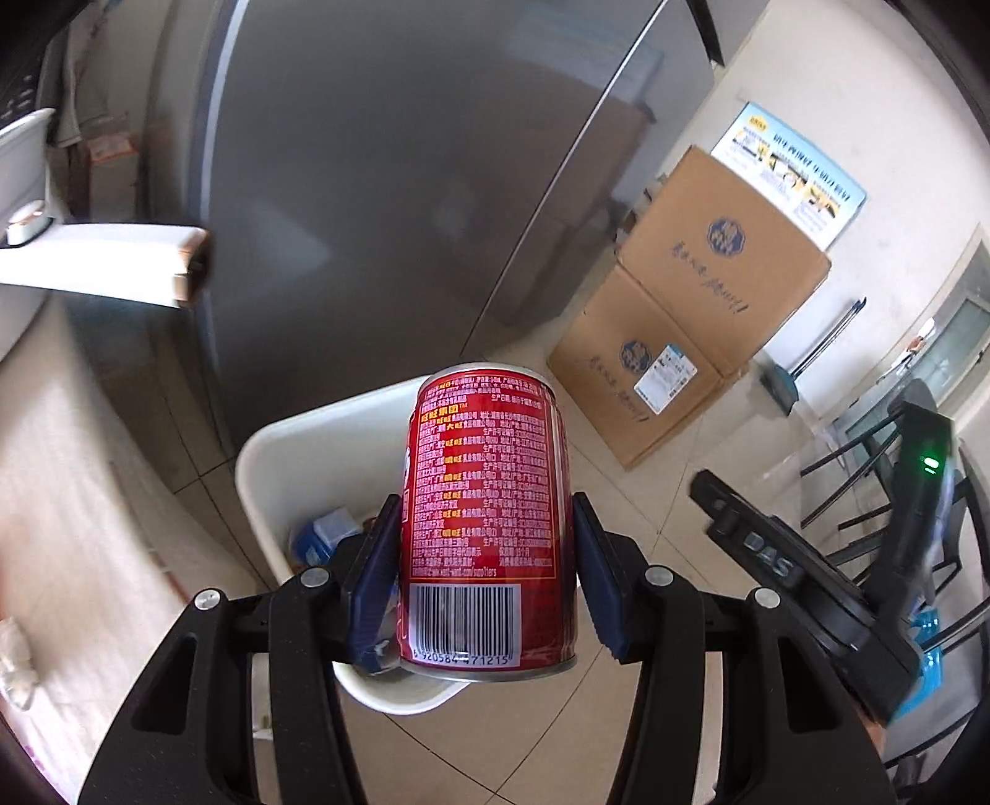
Q: Looking at the picture, what's the actual width of the red drink can seen at 489,527?
(A) 2.8 cm (B) 4.7 cm (C) 7.7 cm (D) 12.7 cm
A: (B)
Q: Check which of the white trash bin seen at 279,459 and the red drink can seen at 489,527 is farther from the camera.
(A) the red drink can (B) the white trash bin
A: (B)
